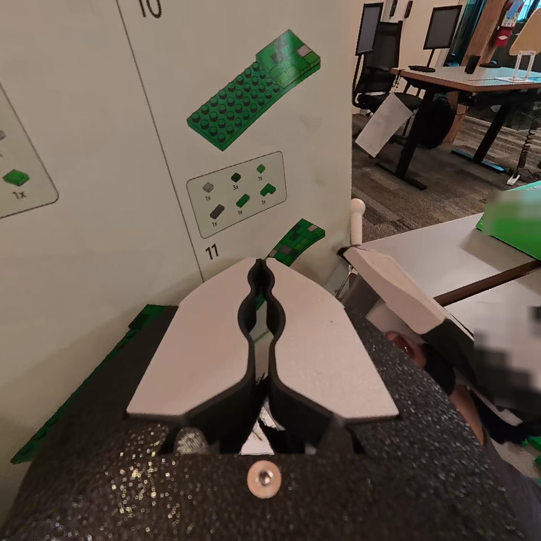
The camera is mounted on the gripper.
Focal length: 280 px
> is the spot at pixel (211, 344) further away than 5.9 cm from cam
Yes
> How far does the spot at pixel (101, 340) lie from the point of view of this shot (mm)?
96 mm
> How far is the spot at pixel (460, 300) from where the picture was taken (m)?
0.454 m
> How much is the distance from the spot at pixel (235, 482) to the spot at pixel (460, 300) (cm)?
50.6 cm
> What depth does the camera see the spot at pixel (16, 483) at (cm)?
9.0 cm
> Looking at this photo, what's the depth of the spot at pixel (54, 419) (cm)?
9.1 cm
